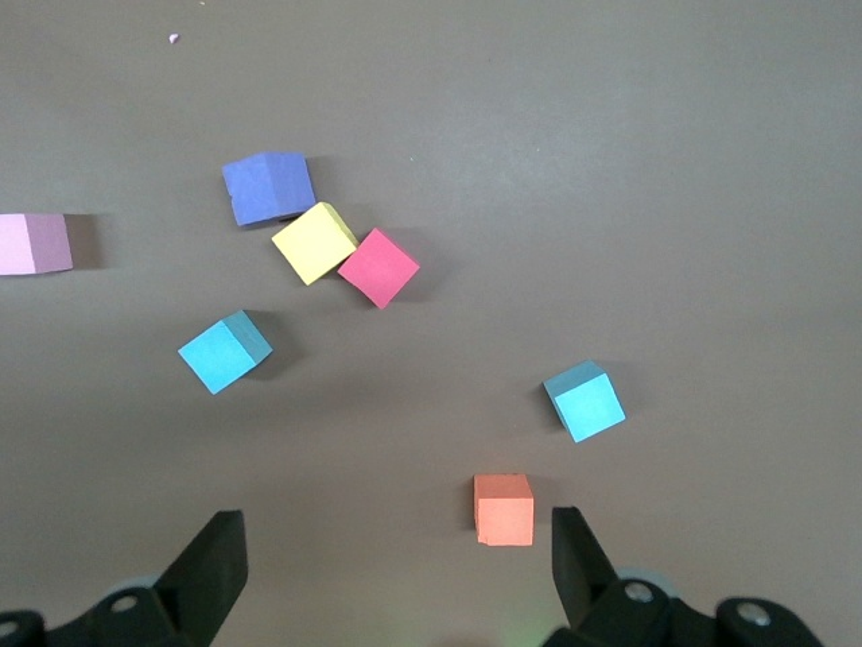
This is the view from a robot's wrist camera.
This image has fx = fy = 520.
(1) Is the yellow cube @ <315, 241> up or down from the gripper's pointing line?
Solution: up
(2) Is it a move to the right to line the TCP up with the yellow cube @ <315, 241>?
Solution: no
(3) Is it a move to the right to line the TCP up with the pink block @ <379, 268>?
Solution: no
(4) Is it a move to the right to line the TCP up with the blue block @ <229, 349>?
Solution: no
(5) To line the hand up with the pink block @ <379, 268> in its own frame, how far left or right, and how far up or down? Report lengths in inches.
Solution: left 1.6 in / up 2.9 in
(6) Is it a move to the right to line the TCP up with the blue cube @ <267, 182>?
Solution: no
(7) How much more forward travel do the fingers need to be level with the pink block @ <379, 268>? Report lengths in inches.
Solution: 14.9 in
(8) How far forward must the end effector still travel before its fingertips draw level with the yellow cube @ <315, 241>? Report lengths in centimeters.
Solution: 37.1 cm
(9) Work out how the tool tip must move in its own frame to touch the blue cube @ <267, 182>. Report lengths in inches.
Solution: left 5.7 in / up 6.2 in / forward 13.9 in
